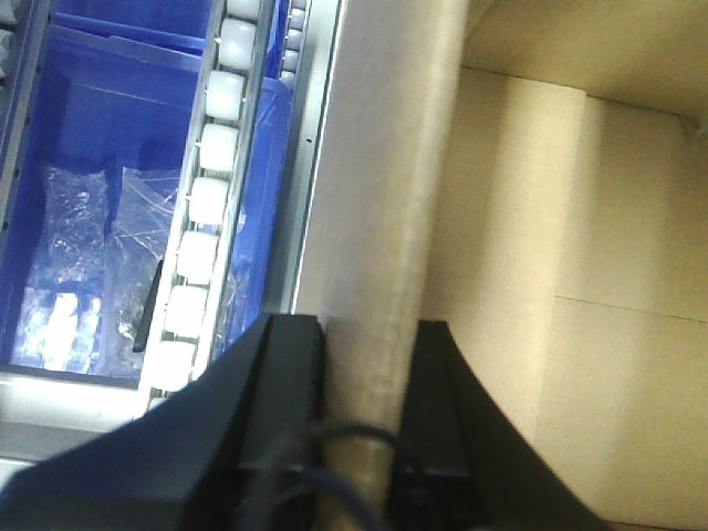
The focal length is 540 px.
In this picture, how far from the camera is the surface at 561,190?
Approximately 35.3 cm

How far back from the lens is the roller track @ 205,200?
Approximately 38.7 cm

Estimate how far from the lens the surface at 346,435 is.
Approximately 8.1 cm

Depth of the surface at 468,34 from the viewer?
Approximately 30.7 cm

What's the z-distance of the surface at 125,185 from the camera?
Approximately 82.2 cm

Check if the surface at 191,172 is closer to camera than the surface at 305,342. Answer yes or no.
No

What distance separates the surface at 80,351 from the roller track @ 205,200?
Approximately 51.7 cm

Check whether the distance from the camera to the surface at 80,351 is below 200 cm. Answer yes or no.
Yes

